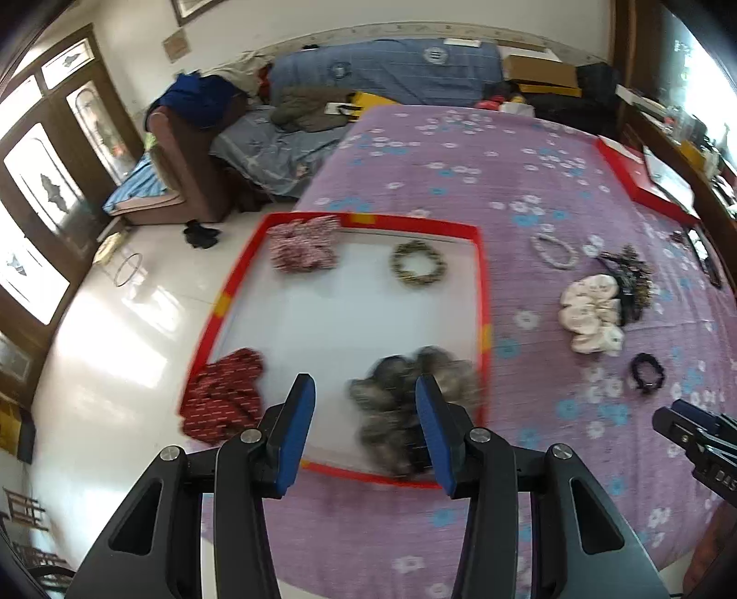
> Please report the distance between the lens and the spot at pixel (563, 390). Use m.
0.214 meters.
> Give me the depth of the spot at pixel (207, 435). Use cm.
17.9 centimeters.
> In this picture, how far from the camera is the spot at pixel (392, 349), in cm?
25.3 centimeters.
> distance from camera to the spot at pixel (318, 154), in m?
1.195 meters.
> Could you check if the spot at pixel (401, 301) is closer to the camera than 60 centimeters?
Yes.
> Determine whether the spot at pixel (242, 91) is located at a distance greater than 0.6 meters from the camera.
Yes.
